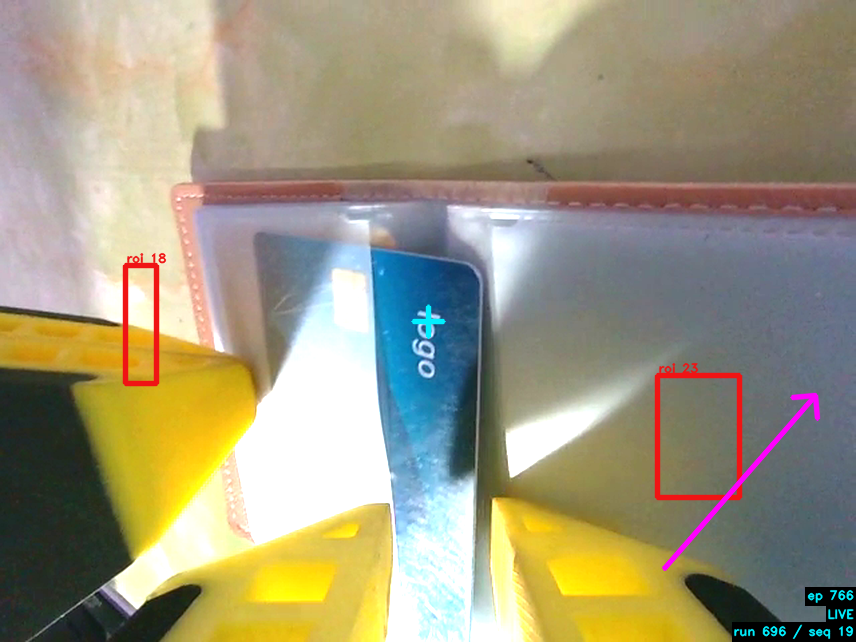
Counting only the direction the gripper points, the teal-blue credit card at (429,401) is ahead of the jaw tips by 0.8 centimeters.
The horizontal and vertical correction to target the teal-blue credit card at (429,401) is 0.2 centimeters to the left and 2.1 centimeters up.
